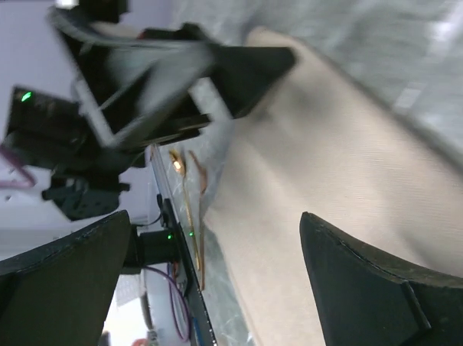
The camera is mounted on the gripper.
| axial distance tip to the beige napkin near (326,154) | 57 millimeters |
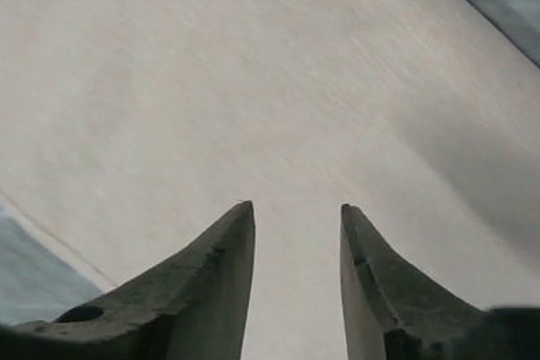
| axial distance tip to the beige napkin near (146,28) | 106 millimeters |
